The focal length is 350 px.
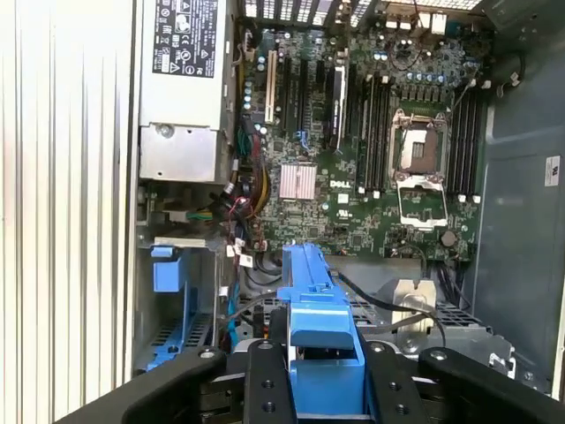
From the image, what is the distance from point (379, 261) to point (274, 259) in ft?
0.468

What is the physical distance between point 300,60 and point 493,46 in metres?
0.255

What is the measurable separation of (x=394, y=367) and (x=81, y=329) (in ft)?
0.952

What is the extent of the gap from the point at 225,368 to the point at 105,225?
233mm

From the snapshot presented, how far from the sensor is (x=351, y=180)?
17.92 inches

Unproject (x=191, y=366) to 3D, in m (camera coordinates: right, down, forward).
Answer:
(-0.026, 0.043, 0.099)

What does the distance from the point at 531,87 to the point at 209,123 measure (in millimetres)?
368

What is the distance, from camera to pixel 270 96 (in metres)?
0.428

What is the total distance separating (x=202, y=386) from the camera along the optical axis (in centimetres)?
10.1

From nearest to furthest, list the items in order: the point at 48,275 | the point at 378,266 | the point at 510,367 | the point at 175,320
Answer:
the point at 48,275 → the point at 510,367 → the point at 175,320 → the point at 378,266

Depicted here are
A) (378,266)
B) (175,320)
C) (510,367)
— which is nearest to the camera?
(510,367)

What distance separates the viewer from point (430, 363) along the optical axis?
0.345 feet

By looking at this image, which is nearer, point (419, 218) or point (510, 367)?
point (510, 367)

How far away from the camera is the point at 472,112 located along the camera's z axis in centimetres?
45.9

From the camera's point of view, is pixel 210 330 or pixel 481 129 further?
pixel 481 129

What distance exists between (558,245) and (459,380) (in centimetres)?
32.7

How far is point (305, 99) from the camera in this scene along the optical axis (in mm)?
443

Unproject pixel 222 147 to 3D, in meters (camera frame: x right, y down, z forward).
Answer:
(-0.056, -0.065, 0.330)

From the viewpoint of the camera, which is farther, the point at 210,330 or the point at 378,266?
the point at 378,266

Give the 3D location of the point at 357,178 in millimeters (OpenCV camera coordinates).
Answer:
(97, -49, 451)

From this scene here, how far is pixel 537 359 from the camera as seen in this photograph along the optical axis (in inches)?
14.04

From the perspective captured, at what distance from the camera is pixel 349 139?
451 mm

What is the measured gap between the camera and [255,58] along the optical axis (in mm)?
433
